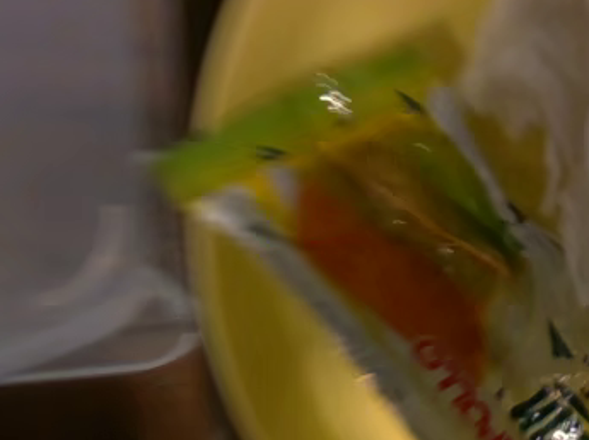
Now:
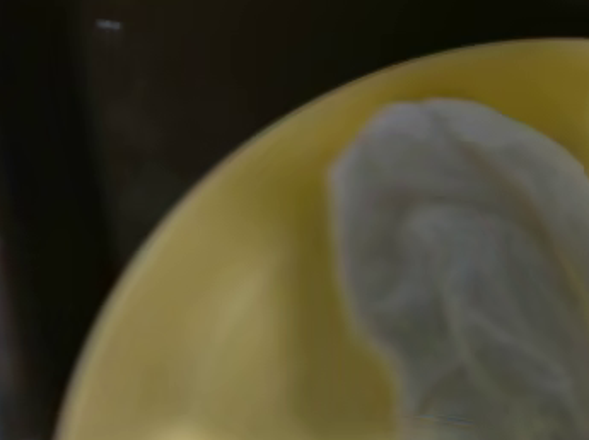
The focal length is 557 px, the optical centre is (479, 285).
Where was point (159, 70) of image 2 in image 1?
out of view
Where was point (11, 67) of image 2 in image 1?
out of view
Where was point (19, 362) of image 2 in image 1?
[161, 48]
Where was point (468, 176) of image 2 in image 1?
out of view
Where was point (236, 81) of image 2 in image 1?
out of view
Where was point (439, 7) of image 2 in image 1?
out of view
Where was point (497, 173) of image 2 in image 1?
out of view
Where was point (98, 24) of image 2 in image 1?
out of view
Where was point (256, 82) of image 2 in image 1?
out of view
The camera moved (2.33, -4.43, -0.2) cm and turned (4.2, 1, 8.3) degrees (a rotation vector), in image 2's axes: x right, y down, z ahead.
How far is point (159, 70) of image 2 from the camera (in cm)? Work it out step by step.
In image 1: out of view, so can't triangulate
Depth by eye ≈ 11.5 cm
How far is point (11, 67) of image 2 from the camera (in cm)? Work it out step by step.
In image 1: out of view, so can't triangulate
Depth by eye ≈ 11.1 cm
